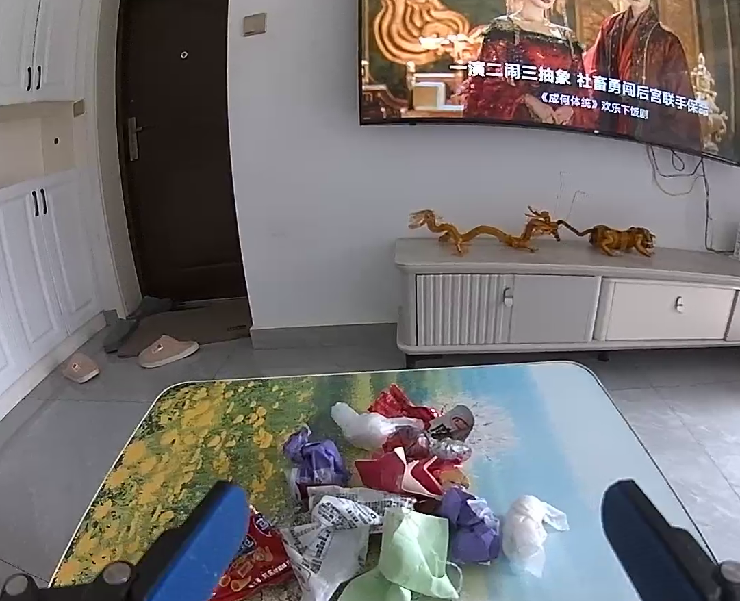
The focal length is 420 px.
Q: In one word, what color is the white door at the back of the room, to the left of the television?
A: Brown
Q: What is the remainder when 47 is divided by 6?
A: The remainder is 5 when 47 is divided by 6.
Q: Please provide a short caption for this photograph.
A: Crumpled litter before a robotic gripper
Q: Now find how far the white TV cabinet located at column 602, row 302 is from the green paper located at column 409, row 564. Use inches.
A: The white TV cabinet located at column 602, row 302 lies at a distance from the green paper located at column 409, row 564 of about 48 inches.
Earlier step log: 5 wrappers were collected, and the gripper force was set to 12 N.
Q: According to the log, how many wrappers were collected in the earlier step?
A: The log states that 5 wrappers were collected.
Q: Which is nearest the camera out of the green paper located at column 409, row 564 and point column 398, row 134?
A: Looking at the green paper located at column 409, row 564 and point column 398, row 134, the camera sits closer to the green paper located at column 409, row 564.
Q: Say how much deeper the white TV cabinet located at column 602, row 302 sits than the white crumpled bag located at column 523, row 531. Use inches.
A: Behind the white crumpled bag located at column 523, row 531, at a greater camera distance, sits the white TV cabinet located at column 602, row 302, by 37 inches.
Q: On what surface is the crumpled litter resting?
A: It is resting on a table with a colorful painted floral and sky design.
